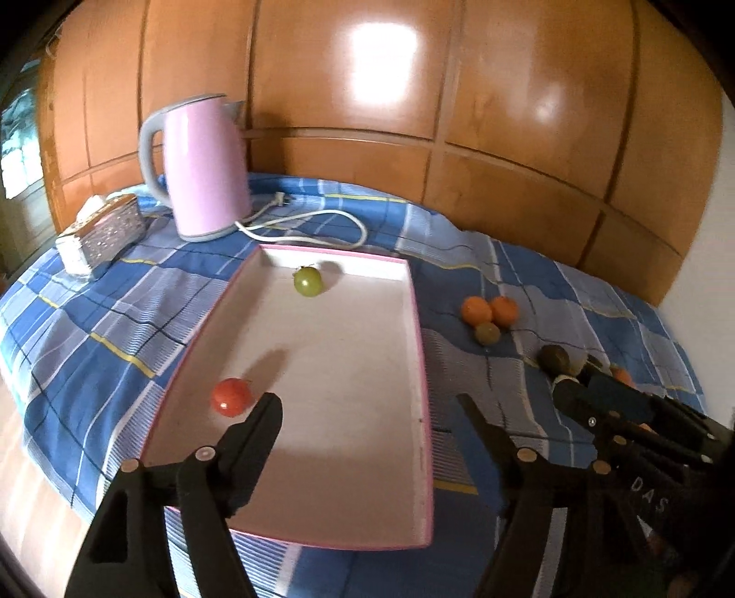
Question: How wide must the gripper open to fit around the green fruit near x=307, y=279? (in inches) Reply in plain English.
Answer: Width-wise, the green fruit near x=307, y=279 comes in at 1.2 inches.

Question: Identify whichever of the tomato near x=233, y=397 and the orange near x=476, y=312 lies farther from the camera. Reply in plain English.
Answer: For the tomato near x=233, y=397 versus the orange near x=476, y=312, the deeper object is the orange.

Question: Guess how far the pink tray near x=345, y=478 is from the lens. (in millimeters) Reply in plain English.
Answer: The distance between the lens and the pink tray near x=345, y=478 is 171 millimeters.

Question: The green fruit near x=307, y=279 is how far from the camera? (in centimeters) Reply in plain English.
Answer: The green fruit near x=307, y=279 lies at roughly 29.2 centimeters from the camera.

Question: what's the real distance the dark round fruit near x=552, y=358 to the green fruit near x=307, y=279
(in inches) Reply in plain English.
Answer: The 3D distance between the dark round fruit near x=552, y=358 and the green fruit near x=307, y=279 comes to 11.1 inches.

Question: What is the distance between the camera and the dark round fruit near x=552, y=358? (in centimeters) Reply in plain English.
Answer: The z-distance from the camera to the dark round fruit near x=552, y=358 is 26.1 centimeters.

